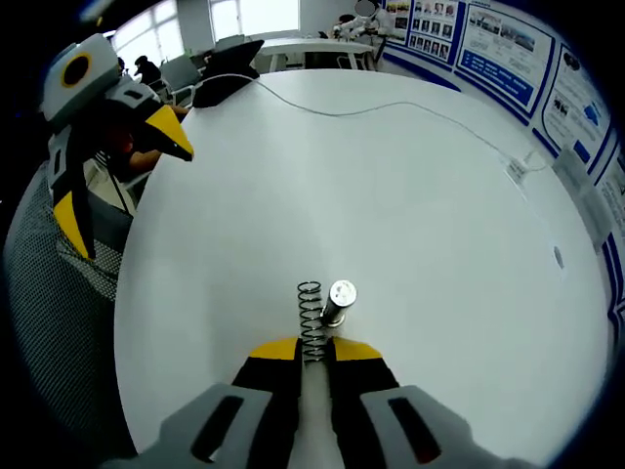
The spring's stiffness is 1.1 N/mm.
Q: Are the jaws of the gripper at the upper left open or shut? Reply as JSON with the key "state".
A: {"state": "open"}
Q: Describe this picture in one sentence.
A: A gripper with yellow-tipped fingers is at a coiled spring beside a shiny metal cylinder on a white table, with another gripper at the left and posters on the wall behind.
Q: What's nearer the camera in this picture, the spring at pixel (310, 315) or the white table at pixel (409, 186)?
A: the spring
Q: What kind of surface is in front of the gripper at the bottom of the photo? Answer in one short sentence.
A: It is a smooth white tabletop.
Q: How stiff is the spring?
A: 1.1 N/mm
